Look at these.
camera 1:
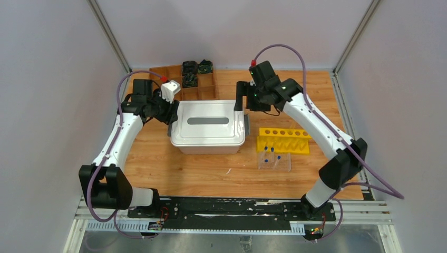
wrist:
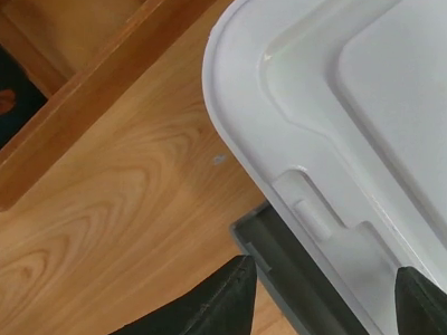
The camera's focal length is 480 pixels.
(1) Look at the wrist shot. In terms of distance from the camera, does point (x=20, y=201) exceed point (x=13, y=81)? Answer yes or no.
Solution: yes
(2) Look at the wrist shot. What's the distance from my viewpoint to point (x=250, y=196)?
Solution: 30.9 centimetres
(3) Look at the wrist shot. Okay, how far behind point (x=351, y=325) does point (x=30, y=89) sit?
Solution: 11.9 centimetres
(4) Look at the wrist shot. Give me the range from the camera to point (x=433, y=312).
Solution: 9.2 centimetres
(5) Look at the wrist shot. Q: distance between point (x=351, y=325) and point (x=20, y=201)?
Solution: 25.1 centimetres
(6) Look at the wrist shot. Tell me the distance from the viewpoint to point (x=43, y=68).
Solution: 30.7 centimetres
